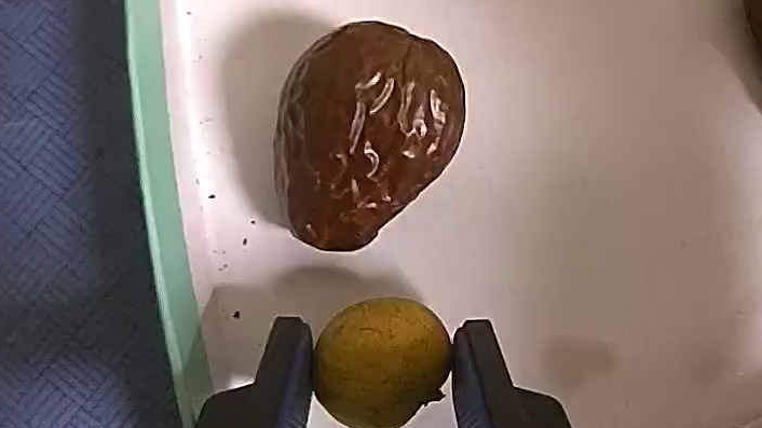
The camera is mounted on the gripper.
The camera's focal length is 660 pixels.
Operator: Across, is the dark brown fruit near 372,107 bigger than 2 centimeters? Answer yes or no.
Robot: Yes.
Operator: Who's closer to the camera, the dark brown fruit near 372,107 or the tray? Tell me briefly.
Robot: The dark brown fruit, I think.
Operator: How long would a straight line from the tray near 720,287 to the dark brown fruit near 372,107 be in centimeters? No need to be exact. Tell me briefly.
Robot: 10 centimeters
